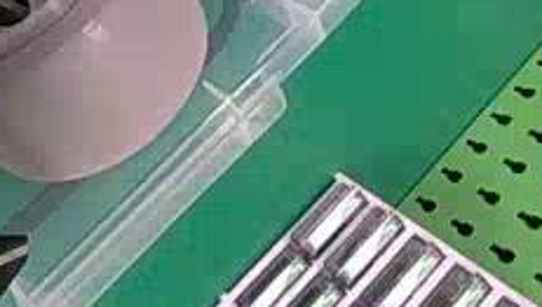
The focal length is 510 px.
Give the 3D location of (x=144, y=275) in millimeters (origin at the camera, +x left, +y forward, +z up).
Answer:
(101, 402, -97)

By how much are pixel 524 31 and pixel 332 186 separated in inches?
13.23

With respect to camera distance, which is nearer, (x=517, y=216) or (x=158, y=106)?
(x=158, y=106)

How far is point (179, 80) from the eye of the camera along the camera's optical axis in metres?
0.17

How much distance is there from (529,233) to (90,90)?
54.5 centimetres

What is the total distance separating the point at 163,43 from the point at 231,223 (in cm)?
30.1

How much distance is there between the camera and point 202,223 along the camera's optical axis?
0.42 m

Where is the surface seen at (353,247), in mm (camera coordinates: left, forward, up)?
(-72, 456, -82)

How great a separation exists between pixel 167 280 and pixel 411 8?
32.4 centimetres

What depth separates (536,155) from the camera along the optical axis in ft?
2.00

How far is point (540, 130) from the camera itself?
62.3 cm

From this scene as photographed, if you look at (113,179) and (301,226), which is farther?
(301,226)

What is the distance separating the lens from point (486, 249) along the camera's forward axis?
0.57 meters

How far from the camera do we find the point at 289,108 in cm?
42.0

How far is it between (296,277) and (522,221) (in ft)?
0.92

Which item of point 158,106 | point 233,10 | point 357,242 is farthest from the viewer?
point 357,242

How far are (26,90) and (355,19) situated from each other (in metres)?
0.33

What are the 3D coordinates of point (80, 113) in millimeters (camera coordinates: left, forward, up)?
(57, 148, 12)

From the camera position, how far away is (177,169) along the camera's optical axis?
17.3 centimetres

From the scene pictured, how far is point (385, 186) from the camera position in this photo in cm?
59.1

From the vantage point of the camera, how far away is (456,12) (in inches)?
20.35

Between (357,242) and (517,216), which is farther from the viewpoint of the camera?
(517,216)

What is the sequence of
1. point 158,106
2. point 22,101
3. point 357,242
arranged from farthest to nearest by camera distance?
1. point 357,242
2. point 158,106
3. point 22,101
